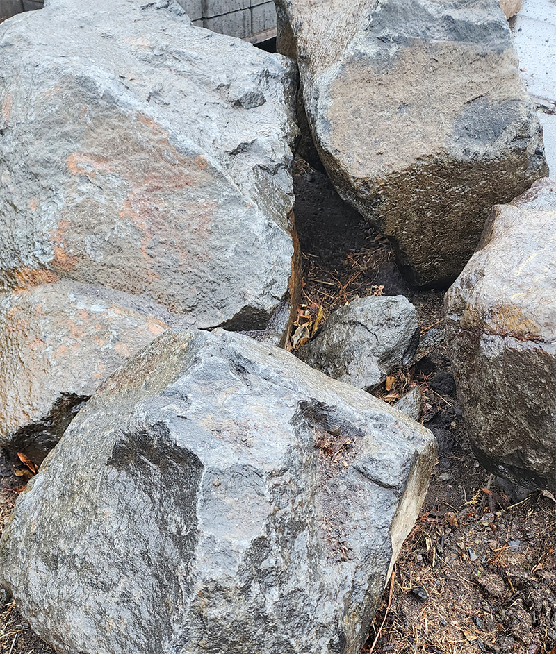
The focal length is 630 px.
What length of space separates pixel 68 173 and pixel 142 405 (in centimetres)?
115

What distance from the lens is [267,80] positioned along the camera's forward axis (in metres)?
2.89

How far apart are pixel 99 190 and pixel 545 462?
1.77 m

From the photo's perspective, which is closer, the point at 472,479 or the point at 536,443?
the point at 536,443

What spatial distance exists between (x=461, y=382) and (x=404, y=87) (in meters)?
1.33

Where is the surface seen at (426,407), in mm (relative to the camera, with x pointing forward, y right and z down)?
(2512, 592, 323)

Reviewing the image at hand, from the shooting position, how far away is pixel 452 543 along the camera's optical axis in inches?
82.2

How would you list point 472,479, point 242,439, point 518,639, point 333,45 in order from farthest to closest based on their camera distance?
point 333,45, point 472,479, point 518,639, point 242,439

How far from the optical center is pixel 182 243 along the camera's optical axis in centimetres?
233

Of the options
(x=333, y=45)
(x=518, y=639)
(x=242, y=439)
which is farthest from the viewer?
(x=333, y=45)

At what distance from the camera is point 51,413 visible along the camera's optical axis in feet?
6.68

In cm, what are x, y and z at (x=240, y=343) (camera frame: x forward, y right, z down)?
(168, -10, 4)

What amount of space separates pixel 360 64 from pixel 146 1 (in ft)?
4.04

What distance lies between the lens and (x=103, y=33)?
9.25 ft

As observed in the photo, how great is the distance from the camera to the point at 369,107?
263 centimetres

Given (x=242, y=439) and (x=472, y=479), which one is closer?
(x=242, y=439)

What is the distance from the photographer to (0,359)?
2176 millimetres

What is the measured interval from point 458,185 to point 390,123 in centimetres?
39

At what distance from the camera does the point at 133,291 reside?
7.55ft

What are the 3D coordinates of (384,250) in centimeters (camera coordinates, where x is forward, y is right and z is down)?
(318, 54, -39)

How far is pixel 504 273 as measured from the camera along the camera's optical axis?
77.1 inches

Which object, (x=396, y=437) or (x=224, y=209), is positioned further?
(x=224, y=209)

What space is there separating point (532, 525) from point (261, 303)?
3.91 ft
